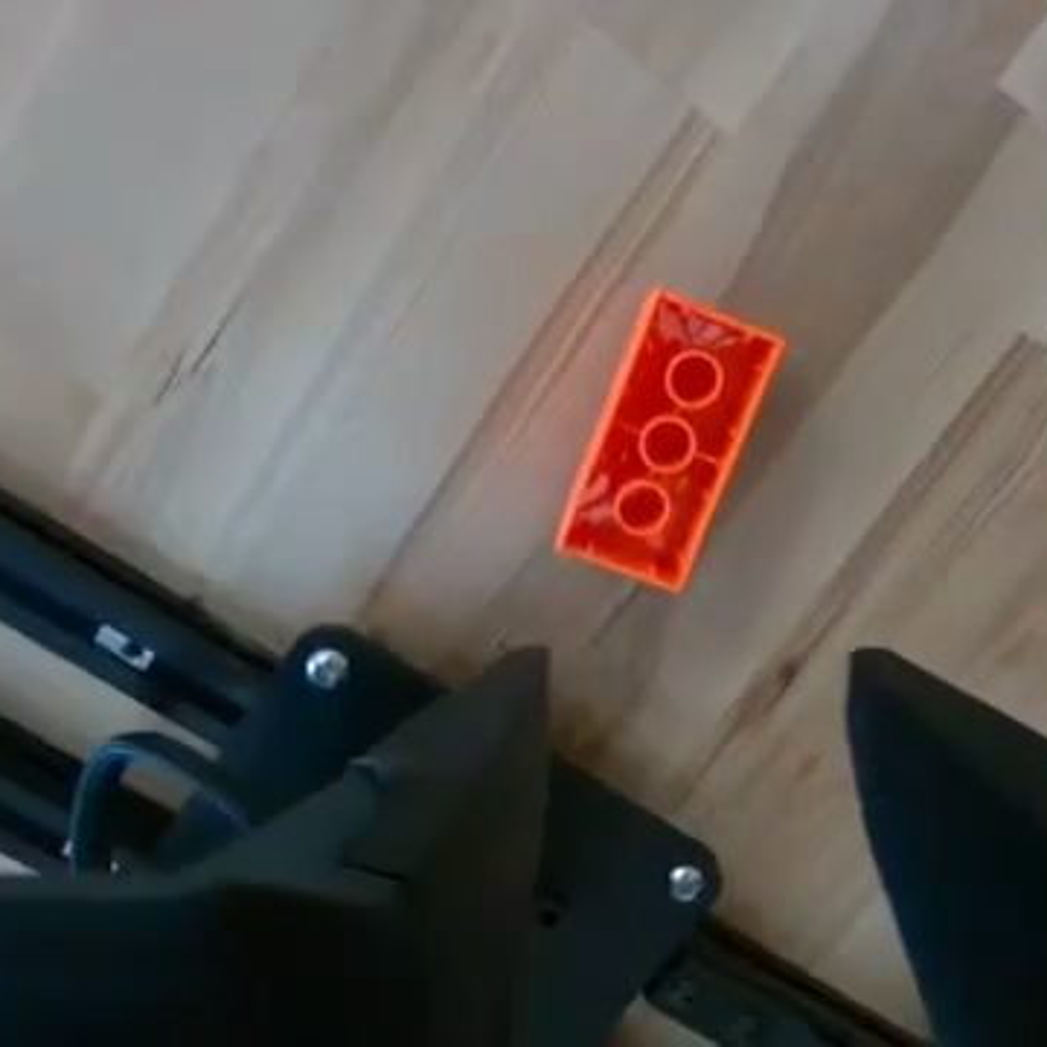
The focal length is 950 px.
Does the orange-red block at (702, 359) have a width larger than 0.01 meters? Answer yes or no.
Yes.
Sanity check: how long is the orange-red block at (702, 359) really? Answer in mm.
64
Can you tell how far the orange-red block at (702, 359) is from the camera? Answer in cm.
21.7
